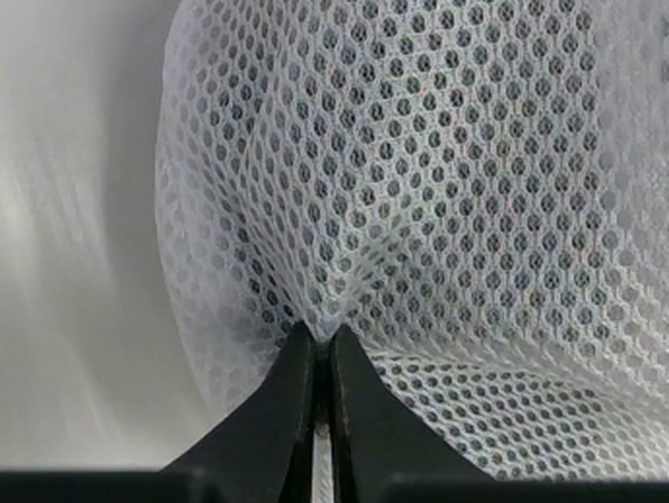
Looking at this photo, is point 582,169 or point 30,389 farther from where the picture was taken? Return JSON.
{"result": "point 30,389"}
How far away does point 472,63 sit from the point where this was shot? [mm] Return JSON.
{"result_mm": 129}
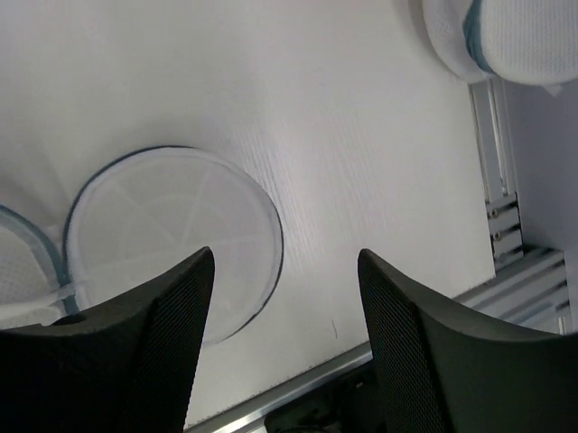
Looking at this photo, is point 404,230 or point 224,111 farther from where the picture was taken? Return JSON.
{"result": "point 404,230"}
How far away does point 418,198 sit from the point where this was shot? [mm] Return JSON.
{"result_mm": 357}
